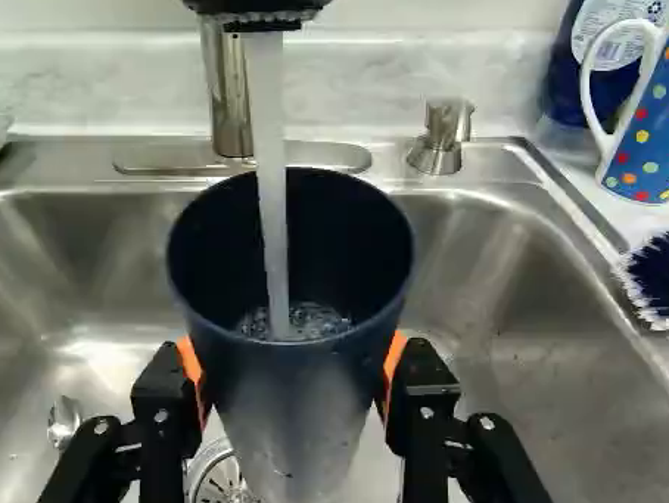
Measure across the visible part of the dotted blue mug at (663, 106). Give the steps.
Actual span ~ 12.8 cm
Edges: (663, 25), (663, 201)
Span in the image = 201 - 25 = 176 px
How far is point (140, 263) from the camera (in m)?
0.35
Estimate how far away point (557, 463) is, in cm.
22.6
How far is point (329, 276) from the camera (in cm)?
14.7
